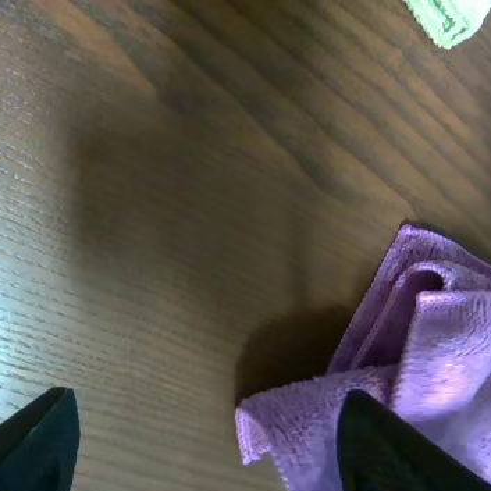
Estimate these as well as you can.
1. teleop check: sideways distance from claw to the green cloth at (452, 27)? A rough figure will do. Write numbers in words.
Right ten centimetres.
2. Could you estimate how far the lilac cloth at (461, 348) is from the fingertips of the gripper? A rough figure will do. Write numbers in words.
Fourteen centimetres.
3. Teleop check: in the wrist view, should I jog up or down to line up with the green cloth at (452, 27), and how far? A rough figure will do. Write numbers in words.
Up seven centimetres.
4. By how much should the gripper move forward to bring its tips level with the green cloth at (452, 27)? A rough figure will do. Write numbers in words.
Fourteen centimetres.
